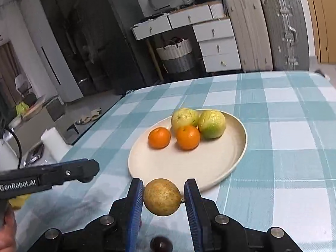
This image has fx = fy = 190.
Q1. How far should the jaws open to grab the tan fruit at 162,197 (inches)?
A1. ~1 in.

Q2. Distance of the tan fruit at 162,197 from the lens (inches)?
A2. ~4 in.

